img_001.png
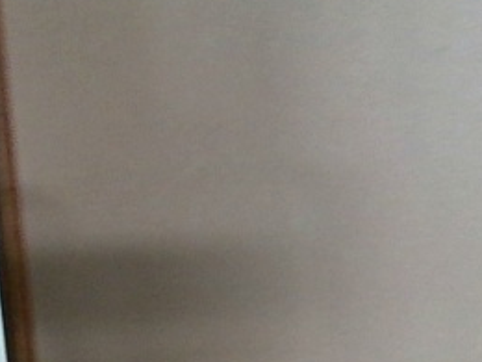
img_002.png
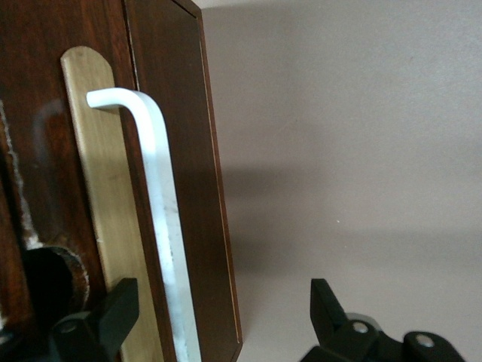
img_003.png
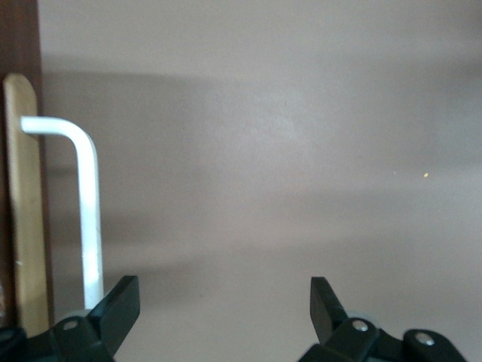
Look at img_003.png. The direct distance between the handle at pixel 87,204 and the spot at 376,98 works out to 33.2 cm.
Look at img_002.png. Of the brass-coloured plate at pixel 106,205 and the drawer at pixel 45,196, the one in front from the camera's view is the drawer.
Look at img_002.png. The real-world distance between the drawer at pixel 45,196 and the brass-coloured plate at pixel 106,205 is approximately 2.8 cm.
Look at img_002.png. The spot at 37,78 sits 11.3 cm from the camera.
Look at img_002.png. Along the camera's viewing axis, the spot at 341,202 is 26.0 cm out.
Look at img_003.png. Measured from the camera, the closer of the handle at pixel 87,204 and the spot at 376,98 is the handle at pixel 87,204.
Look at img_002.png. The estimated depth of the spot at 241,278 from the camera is 30.6 cm.
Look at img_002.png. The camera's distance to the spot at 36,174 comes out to 11.0 cm.
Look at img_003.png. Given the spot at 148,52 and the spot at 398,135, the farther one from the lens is the spot at 398,135.
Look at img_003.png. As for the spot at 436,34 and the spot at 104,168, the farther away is the spot at 436,34.
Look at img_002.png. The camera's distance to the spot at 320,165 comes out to 26.0 cm.
